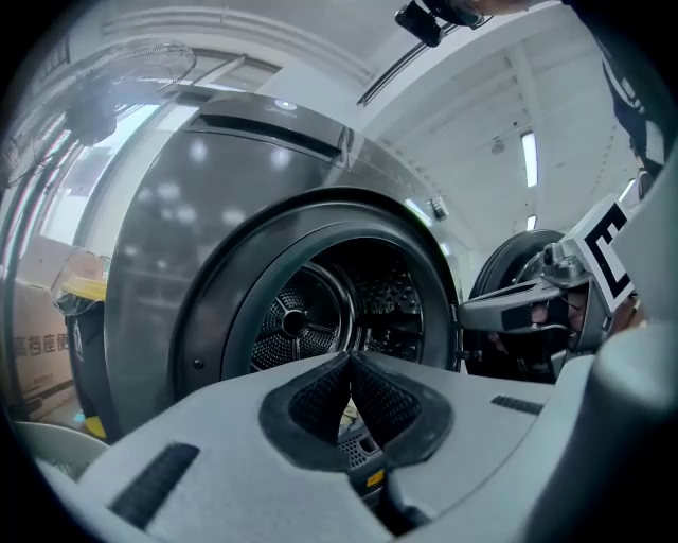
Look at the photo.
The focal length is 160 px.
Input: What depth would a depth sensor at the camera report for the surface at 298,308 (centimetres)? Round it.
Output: 60 centimeters.
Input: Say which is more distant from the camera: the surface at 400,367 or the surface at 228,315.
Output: The surface at 228,315.
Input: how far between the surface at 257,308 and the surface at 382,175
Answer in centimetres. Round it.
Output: 26 centimeters.
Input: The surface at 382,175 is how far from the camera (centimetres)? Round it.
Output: 24 centimeters.
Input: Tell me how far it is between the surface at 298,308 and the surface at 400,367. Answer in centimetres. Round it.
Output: 57 centimeters.
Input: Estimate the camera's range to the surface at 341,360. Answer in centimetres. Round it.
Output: 10 centimeters.
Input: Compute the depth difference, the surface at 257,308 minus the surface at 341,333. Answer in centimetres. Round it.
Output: -55 centimeters.
